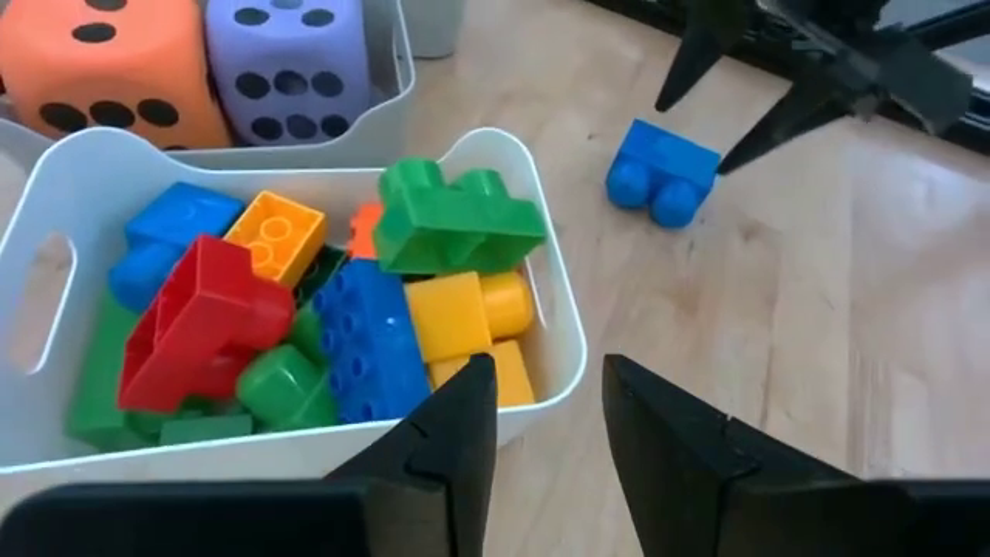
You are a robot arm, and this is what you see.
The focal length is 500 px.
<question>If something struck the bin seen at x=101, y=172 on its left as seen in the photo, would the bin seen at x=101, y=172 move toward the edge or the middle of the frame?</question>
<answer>the middle</answer>
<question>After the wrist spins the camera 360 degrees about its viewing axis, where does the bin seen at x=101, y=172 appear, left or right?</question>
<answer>left</answer>
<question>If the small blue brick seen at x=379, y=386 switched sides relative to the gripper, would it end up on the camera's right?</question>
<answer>yes</answer>
